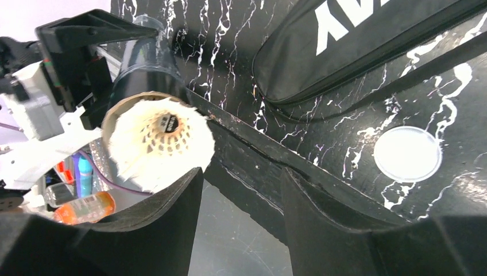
<question>Starting above the white shuttlecock at (161, 145), does the gripper need to move left in the image to reach the round pale lid at (408, 155)?
A) yes
B) no</question>
<answer>B) no</answer>
<question>If this photo were flipped top-to-bottom, on which side would the white shuttlecock at (161, 145) appear, left or right?
A) right
B) left</question>
<answer>B) left</answer>
<question>If the white shuttlecock at (161, 145) is ranked as less distant from the camera than the round pale lid at (408, 155), is that ranking correct or wrong?
A) correct
B) wrong</question>
<answer>A) correct</answer>
<question>With pixel columns counted from the left edge, is the round pale lid at (408, 155)'s column minus the centre column negative or positive?
A) positive
B) negative</question>
<answer>A) positive</answer>
